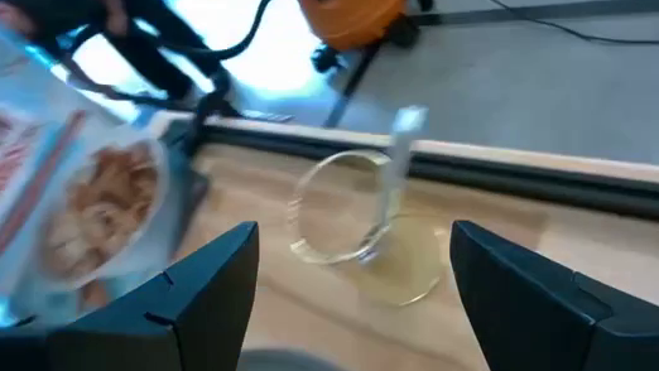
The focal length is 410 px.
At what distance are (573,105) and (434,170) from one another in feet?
3.294

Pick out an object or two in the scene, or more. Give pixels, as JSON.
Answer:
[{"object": "glass", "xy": [341, 206]}]

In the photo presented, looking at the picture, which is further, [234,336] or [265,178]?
[265,178]

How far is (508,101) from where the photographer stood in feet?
4.199

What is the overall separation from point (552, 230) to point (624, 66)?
3.685ft

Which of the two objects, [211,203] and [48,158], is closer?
[48,158]

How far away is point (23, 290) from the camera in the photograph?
371mm

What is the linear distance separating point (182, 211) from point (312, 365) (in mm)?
255

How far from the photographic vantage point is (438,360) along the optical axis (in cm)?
30.3

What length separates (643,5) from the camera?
3.956ft

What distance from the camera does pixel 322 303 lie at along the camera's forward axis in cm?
38.2

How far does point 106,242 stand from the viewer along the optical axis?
1.405ft

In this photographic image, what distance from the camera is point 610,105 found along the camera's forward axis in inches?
43.44

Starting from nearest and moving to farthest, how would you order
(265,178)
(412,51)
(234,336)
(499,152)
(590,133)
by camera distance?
(234,336), (499,152), (265,178), (590,133), (412,51)

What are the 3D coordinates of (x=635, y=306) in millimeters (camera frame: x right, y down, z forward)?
(48, 19, 65)

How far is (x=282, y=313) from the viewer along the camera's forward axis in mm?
400

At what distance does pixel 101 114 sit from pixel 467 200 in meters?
0.362

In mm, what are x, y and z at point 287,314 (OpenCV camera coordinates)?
(-41, 124, 396)
